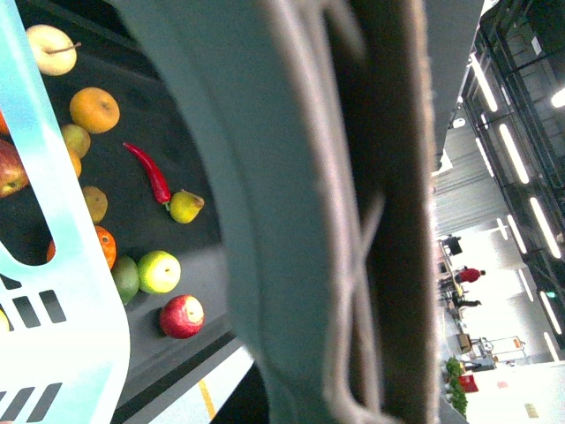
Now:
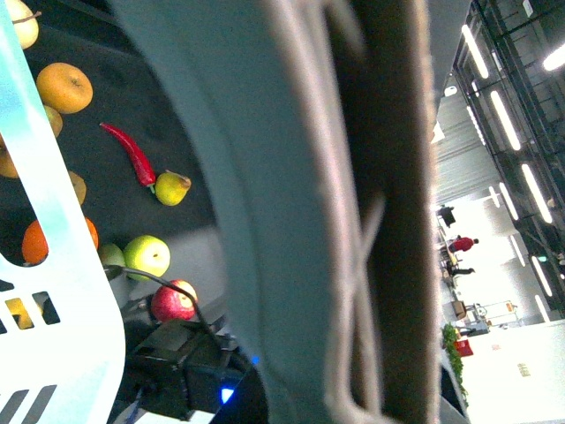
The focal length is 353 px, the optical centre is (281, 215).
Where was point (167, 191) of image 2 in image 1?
[181, 209]
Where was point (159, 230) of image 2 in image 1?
[172, 246]
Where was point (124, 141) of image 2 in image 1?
[144, 161]
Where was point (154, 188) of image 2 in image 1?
[169, 206]
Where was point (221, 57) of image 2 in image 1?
on the gripper
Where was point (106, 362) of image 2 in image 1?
moved
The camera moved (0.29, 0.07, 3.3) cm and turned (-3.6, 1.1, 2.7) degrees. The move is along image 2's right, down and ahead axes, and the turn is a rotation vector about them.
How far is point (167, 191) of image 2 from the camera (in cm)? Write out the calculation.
Match in image 1: (181, 209)
Lens distortion: small
With the camera's turn undone = (181, 209) rotated by (3.6, -1.1, -2.7) degrees = (173, 192)
Shift in x = 173 − 167 = 6 px, too small to triangulate
Depth ≈ 73.4 cm
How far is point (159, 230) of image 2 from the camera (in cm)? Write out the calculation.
Match in image 1: (172, 246)
Lens distortion: small
With the camera's turn undone = (172, 246) rotated by (3.6, -1.1, -2.7) degrees = (166, 229)
Shift in x = 166 − 159 = 7 px, too small to triangulate
Depth ≈ 72.3 cm
